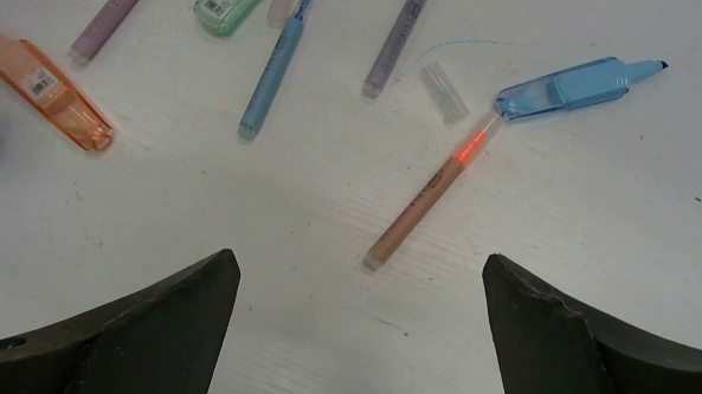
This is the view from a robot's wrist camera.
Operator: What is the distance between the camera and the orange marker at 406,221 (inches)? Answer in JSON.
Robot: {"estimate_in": 10.6}
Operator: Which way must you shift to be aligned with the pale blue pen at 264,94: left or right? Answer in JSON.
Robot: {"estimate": "left"}
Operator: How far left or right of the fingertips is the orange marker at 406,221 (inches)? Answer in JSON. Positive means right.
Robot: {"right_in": 0.9}
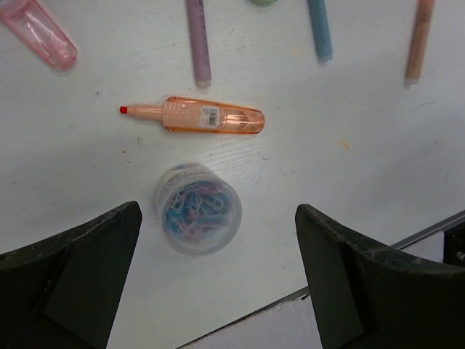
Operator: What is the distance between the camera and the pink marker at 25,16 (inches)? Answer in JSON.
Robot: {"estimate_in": 7.1}
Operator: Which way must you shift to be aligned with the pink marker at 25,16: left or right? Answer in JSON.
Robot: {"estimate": "left"}
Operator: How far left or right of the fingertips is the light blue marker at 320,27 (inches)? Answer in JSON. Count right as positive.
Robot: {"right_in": 3.4}
